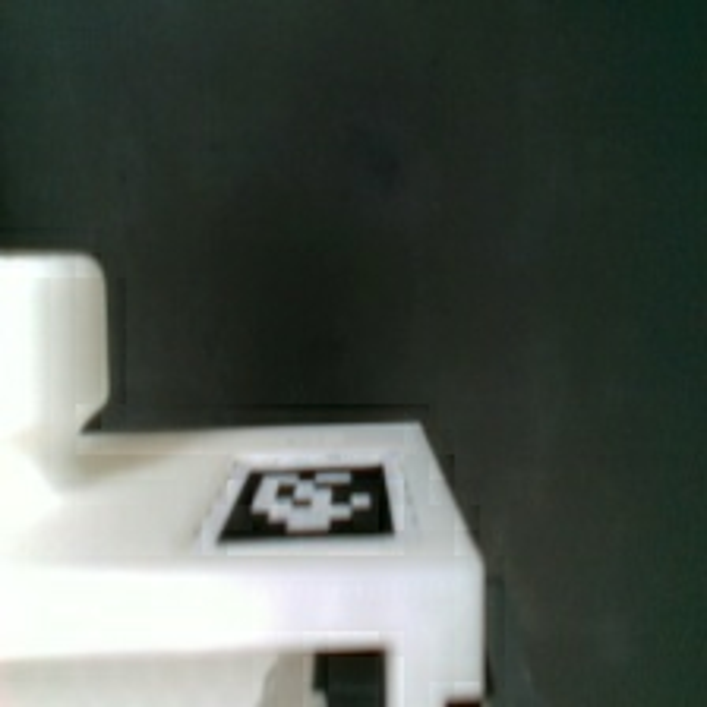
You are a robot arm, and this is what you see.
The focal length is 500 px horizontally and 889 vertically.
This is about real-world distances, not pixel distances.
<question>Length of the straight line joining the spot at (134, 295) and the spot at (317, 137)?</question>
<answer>about 55 mm</answer>
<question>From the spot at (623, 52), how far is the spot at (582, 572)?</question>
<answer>about 80 mm</answer>
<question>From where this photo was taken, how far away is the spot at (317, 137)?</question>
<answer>about 124 mm</answer>
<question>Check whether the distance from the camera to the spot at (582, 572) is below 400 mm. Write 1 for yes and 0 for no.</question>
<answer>1</answer>
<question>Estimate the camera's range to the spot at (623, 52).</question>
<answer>about 116 mm</answer>
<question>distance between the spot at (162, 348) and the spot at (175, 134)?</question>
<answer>about 33 mm</answer>
